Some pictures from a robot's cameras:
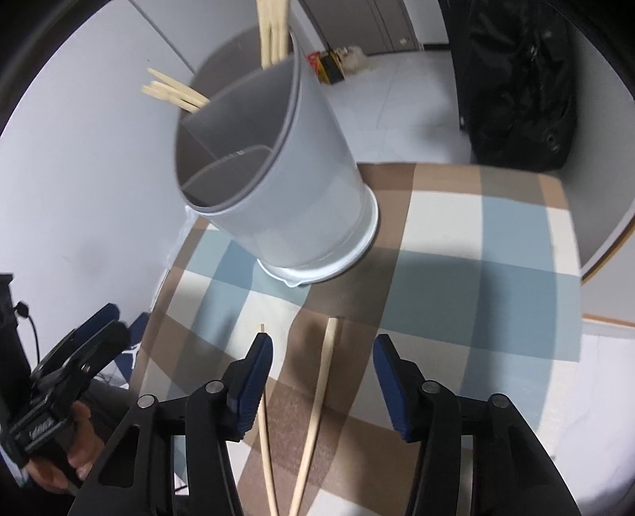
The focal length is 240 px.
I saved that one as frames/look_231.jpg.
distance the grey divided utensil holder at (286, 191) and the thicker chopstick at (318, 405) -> approx 133 millimetres
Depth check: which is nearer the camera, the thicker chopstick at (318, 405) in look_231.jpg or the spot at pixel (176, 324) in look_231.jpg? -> The nearer one is the thicker chopstick at (318, 405) in look_231.jpg.
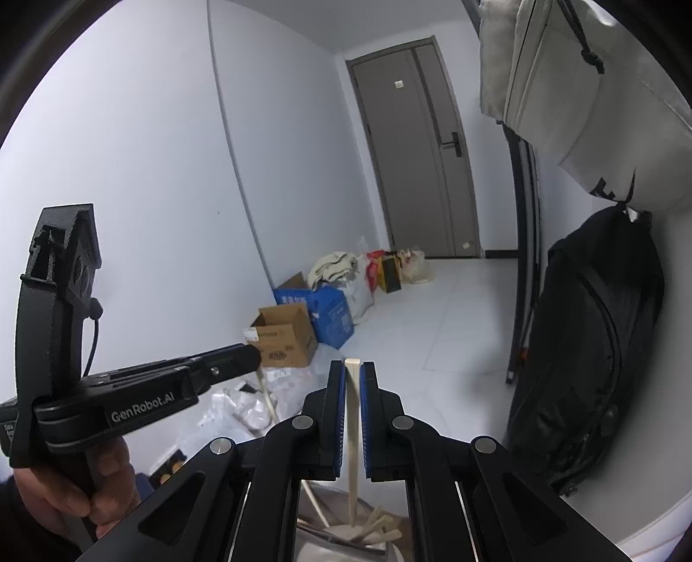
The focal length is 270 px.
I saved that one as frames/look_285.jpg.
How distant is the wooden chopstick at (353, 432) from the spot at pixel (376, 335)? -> ~1338 millimetres
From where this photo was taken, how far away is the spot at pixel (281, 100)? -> It's 1259 millimetres away.
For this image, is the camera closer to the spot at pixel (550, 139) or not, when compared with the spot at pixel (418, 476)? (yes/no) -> no
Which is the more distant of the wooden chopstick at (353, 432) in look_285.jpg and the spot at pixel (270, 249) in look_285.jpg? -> That's the spot at pixel (270, 249) in look_285.jpg.
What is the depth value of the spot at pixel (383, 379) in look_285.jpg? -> Roughly 1115 millimetres.
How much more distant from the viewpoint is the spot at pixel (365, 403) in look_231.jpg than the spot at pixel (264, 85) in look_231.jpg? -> 33 millimetres, approximately.
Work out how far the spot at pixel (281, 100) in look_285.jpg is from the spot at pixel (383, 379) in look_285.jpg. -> 1682 millimetres
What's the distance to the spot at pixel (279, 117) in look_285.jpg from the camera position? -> Depth: 1273 millimetres.
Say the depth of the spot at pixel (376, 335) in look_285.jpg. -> Roughly 1439 millimetres from the viewpoint.
